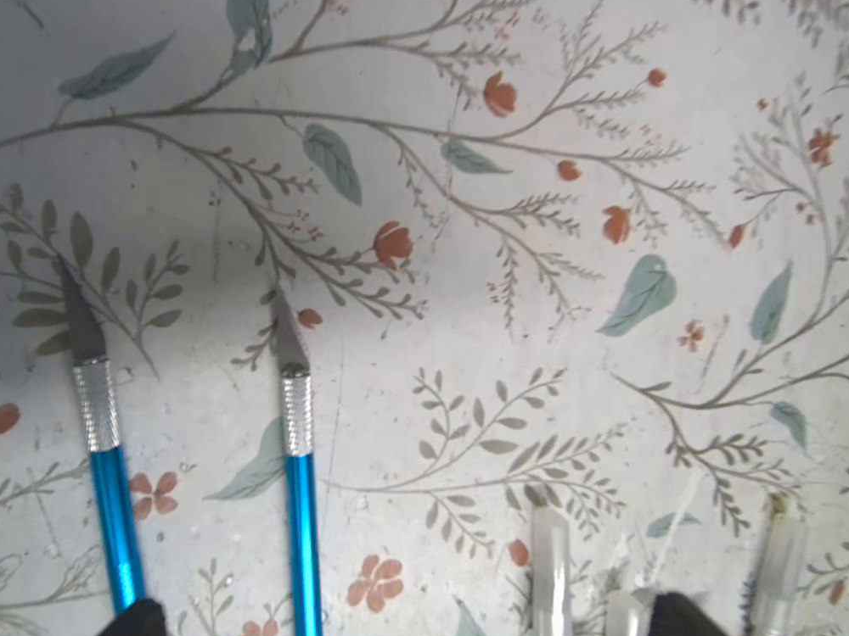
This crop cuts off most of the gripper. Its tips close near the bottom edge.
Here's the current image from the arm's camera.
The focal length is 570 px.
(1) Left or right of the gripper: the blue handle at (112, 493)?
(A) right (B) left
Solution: (B)
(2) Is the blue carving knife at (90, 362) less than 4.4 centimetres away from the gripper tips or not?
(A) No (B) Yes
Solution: (A)
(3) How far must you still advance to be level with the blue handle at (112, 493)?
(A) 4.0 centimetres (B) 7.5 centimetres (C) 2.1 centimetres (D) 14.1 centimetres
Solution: (A)
